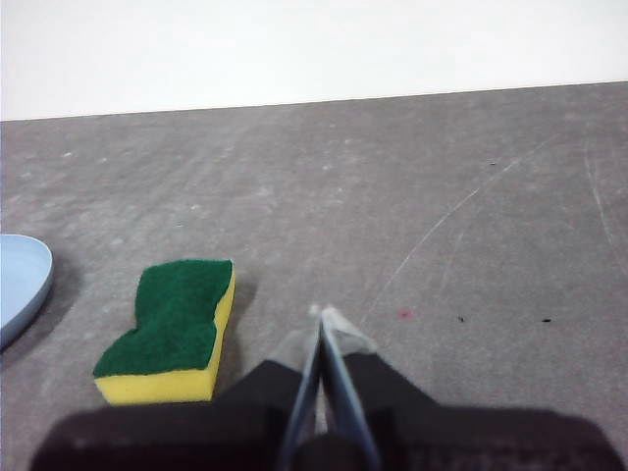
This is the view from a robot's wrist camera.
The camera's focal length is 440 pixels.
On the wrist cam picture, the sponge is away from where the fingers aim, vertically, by 8.4 centimetres down.
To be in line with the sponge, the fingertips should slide 8.9 centimetres left.
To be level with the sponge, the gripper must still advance 10.2 centimetres.
